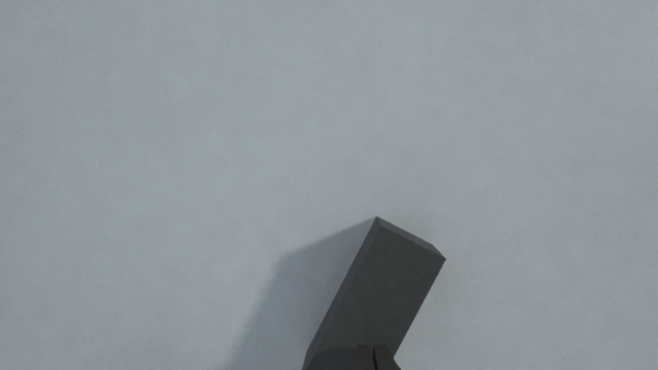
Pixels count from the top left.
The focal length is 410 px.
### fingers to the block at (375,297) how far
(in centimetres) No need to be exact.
2

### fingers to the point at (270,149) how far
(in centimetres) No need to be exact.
8

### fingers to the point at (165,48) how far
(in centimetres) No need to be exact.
13

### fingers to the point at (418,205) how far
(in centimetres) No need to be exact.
5

